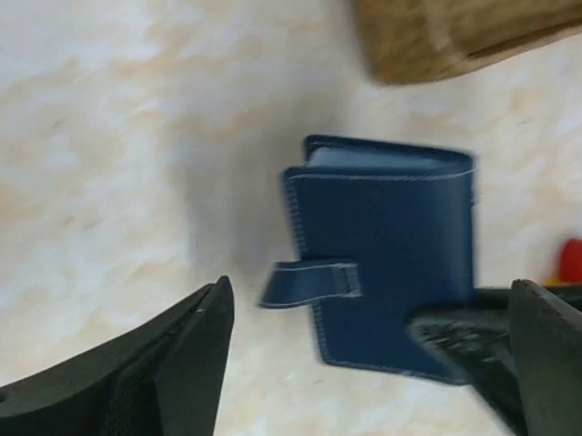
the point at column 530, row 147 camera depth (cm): 38.2
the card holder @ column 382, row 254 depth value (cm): 22.6
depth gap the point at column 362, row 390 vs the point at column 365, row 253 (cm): 10.6
